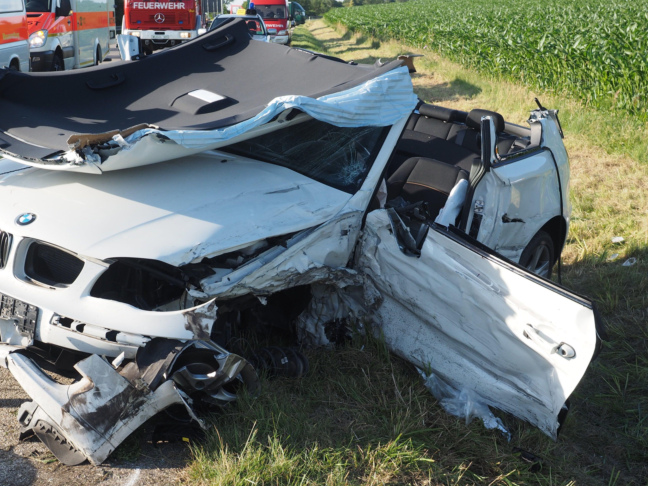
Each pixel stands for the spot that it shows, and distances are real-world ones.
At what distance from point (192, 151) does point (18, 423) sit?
1.56 meters

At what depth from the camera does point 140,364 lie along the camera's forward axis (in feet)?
9.17

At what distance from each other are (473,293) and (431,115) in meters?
2.79

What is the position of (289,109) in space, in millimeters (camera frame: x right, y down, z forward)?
(-179, -688, 3526)

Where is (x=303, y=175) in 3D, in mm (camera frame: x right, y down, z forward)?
(-115, -371, 3783)

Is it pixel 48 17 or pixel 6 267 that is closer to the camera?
pixel 6 267

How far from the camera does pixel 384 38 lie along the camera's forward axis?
3383 centimetres

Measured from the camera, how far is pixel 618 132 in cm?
957

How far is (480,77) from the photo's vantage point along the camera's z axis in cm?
1668

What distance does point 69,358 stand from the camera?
10.2 ft

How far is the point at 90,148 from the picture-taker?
3080mm

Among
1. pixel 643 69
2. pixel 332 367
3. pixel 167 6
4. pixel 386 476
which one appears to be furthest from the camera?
pixel 167 6

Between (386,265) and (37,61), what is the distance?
13.3 metres

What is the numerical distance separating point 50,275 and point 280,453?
4.47ft

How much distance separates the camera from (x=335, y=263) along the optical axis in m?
3.53

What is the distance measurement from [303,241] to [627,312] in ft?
9.54

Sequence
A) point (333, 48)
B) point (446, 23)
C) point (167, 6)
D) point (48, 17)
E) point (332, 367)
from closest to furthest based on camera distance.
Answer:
1. point (332, 367)
2. point (48, 17)
3. point (167, 6)
4. point (446, 23)
5. point (333, 48)

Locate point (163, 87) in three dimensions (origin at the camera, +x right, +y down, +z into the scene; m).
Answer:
(-1.10, -1.07, 4.66)

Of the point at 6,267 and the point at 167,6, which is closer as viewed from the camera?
the point at 6,267

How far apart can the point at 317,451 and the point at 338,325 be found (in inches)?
35.5

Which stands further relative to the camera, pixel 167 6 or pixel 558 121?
pixel 167 6

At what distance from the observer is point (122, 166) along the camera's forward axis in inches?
128

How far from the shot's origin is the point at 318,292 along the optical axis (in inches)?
144
